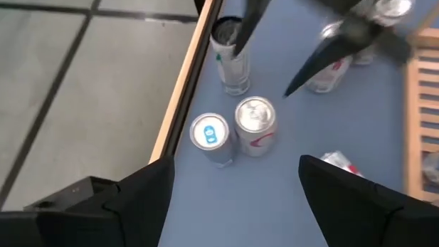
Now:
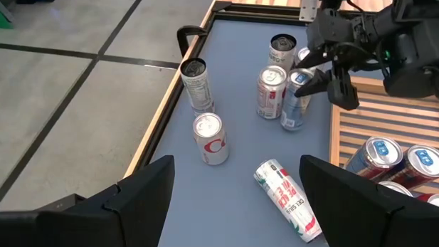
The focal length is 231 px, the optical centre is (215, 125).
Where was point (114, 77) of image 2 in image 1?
[113, 35]
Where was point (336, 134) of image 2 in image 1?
[415, 111]
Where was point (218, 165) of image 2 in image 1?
[260, 157]
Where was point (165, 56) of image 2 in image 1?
[166, 7]
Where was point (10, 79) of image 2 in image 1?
[0, 43]
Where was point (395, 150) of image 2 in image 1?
out of view
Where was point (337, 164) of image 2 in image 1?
[419, 153]
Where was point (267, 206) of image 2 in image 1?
hidden
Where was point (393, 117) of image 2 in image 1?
out of view
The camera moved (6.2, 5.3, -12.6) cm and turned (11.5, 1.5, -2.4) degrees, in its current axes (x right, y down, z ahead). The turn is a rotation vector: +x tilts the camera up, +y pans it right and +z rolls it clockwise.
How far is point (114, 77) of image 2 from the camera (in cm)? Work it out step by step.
In image 1: (113, 35)
Lens distortion: small
Without the rotation = (113, 35) rotated by (-11.5, -1.5, 2.4) degrees = (114, 80)
Parallax in y = 80 - 77 = 3 px, too small to triangulate
Estimated depth ≈ 183.2 cm
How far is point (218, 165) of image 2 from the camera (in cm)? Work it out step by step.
In image 1: (260, 157)
Lens distortion: small
Without the rotation = (260, 157) rotated by (-11.5, -1.5, 2.4) degrees = (253, 208)
Parallax in y = 208 - 165 = 43 px
Pixels from centre = 208 - 125 = 83 px
Depth = (focal length * move down - pixels from centre * move ahead) / parallax = (231 * 5.3 - 83 * (-12.6)) / 43 = (1224.3 - (-1045.8)) / 43 = 2270.1 / 43 = 52.8 cm
